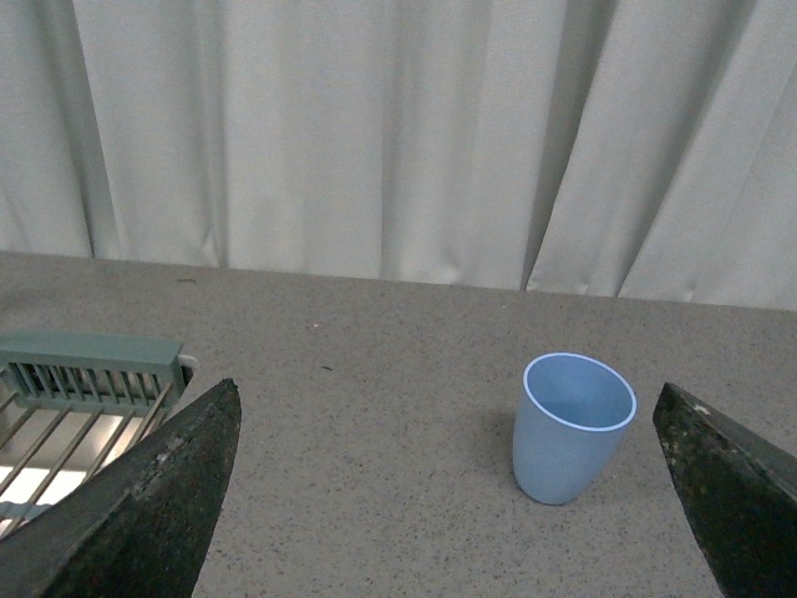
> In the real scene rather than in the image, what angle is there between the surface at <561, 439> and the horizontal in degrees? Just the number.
83
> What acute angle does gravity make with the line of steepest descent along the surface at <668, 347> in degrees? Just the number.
90
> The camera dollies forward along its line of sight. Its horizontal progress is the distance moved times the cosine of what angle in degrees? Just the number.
33
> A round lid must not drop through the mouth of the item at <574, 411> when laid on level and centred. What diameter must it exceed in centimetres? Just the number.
7
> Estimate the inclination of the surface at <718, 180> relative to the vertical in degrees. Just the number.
1
